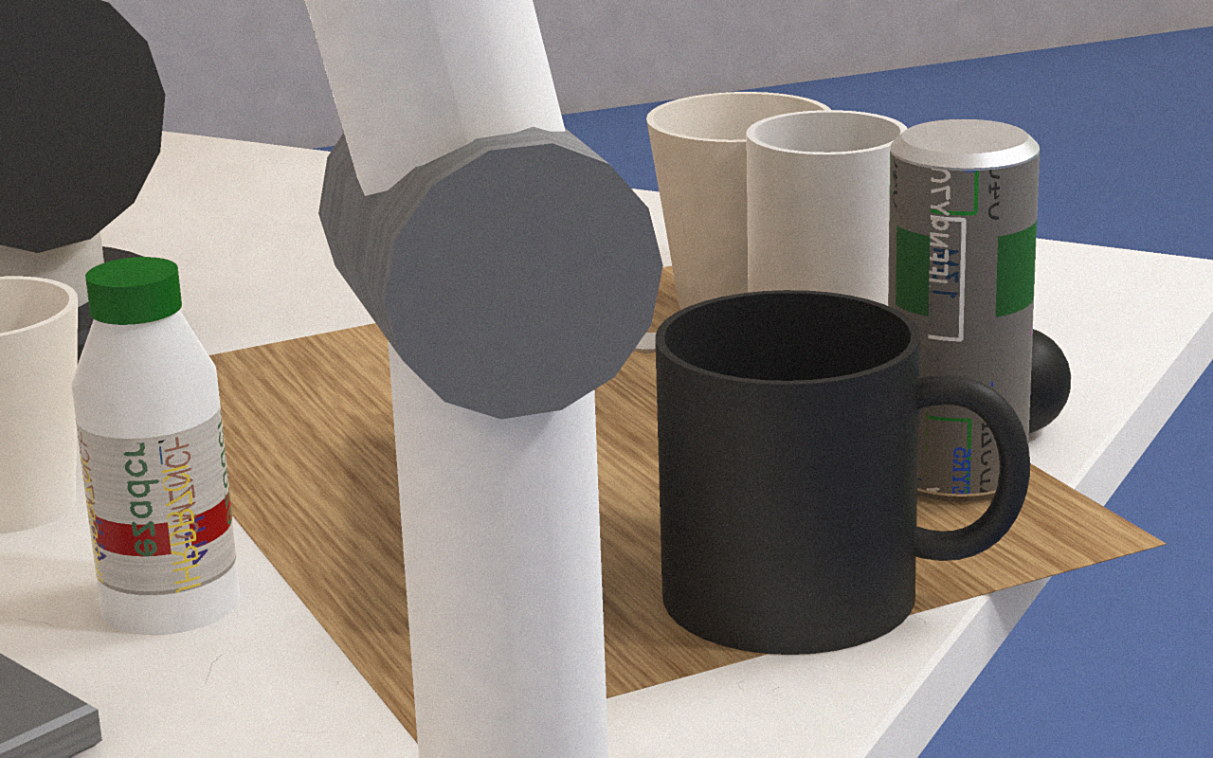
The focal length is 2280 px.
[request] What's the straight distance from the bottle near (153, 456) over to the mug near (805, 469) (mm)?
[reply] 213mm
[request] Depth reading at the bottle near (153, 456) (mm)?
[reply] 748mm
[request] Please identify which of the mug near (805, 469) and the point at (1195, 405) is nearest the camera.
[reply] The mug near (805, 469)
